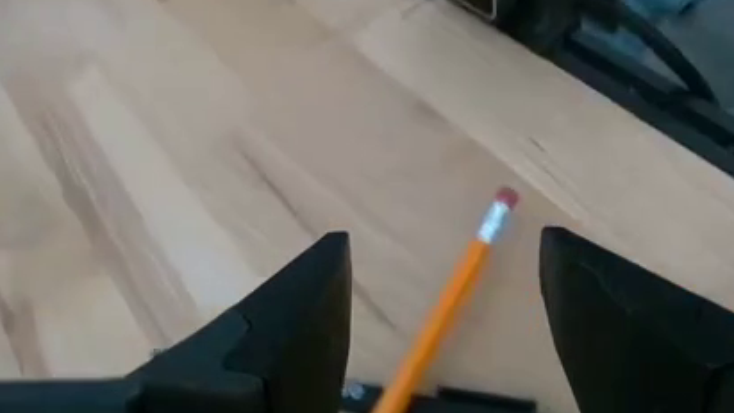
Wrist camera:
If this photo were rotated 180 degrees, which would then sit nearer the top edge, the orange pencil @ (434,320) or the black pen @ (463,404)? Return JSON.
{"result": "the black pen"}

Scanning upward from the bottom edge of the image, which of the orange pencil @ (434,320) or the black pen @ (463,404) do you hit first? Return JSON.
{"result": "the black pen"}

